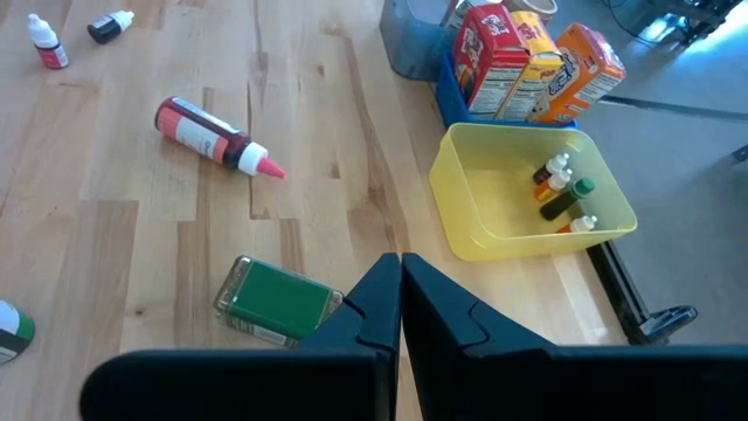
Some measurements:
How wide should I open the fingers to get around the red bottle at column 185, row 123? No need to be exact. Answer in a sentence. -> The span of the red bottle at column 185, row 123 from edge to edge is 3cm.
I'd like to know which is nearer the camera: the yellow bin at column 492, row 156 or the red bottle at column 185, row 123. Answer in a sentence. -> Measured from the camera, the closer of the yellow bin at column 492, row 156 and the red bottle at column 185, row 123 is the red bottle.
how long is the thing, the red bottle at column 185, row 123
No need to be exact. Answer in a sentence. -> The overall length of the red bottle at column 185, row 123 works out to 12cm.
